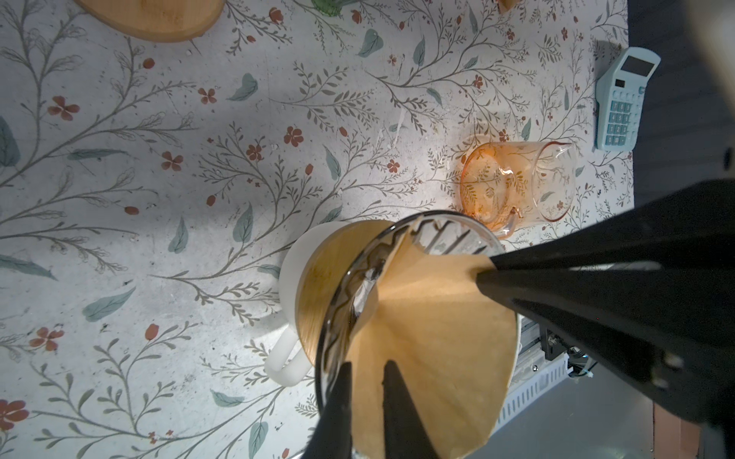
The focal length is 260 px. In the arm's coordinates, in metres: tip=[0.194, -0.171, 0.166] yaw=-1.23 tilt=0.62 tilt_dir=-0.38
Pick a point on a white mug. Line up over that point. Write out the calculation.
White mug: pixel (288, 286)
Where the gripper would land: (322, 326)
Error right in the picture ≈ -0.004 m
Error up in the picture ≈ 0.004 m
Picture right, in the arm's axes = (cos(yaw), sin(yaw)) = (cos(-1.23), sin(-1.23)) = (0.334, -0.942)
Picture up, in the arm's axes = (-sin(yaw), cos(yaw)) = (0.942, 0.334)
Move = error right × picture right + error up × picture up = -0.004 × (0.334, -0.942) + 0.004 × (0.942, 0.334) = (0.002, 0.005) m
Target = tip + move = (0.194, -0.171) + (0.002, 0.005) = (0.196, -0.166) m
Length of the move = √(0.002² + 0.005²) = 0.005 m
Lined up to begin with (within 0.02 m)? 0.005 < 0.02, so yes
